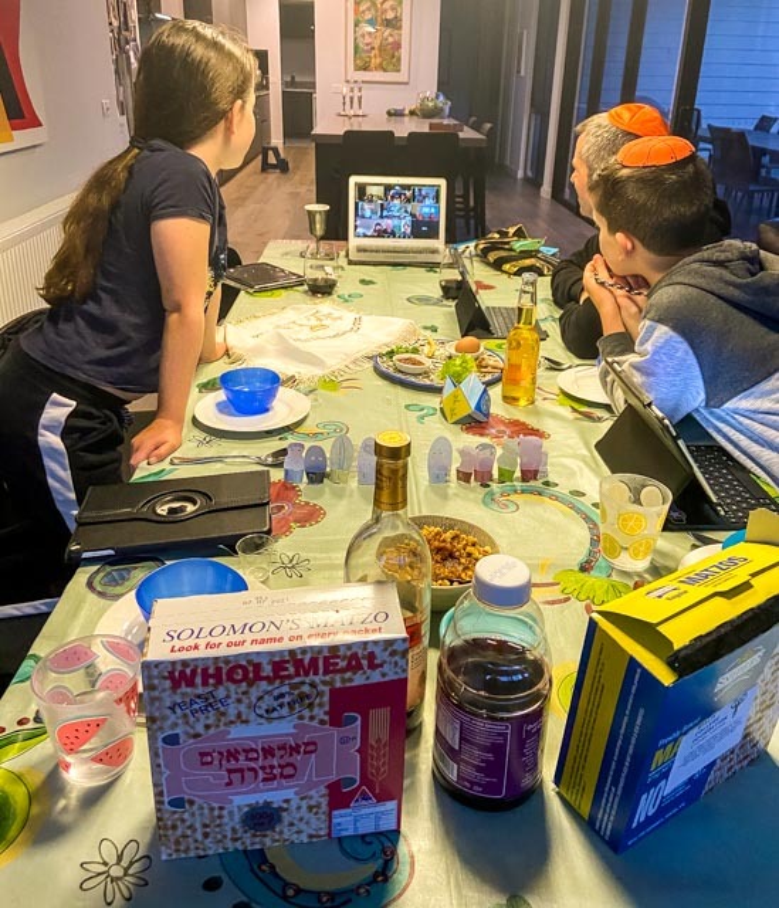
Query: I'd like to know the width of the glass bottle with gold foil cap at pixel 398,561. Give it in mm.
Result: about 81 mm
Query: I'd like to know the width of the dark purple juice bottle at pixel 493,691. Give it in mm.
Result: about 95 mm
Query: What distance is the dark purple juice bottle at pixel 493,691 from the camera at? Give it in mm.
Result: about 1053 mm
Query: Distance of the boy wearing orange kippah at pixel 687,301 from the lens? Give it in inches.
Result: about 65.0 in
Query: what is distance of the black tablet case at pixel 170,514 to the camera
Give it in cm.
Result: about 143.2 cm
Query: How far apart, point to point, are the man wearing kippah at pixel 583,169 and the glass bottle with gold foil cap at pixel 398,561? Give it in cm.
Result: about 142.0 cm
